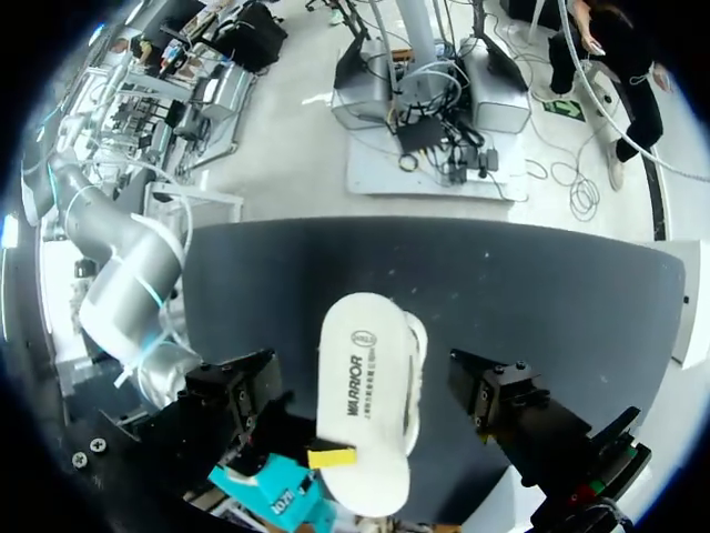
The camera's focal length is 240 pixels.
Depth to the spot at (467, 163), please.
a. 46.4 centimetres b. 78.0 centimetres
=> b.
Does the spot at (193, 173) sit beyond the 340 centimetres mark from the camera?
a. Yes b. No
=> b.
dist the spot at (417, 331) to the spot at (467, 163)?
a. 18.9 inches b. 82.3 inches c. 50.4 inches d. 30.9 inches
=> d.
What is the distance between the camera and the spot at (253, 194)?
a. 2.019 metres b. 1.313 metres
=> b.
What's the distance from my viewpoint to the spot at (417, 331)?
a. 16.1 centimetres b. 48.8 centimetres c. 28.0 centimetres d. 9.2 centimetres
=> c.
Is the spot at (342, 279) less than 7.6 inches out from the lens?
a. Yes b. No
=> b.
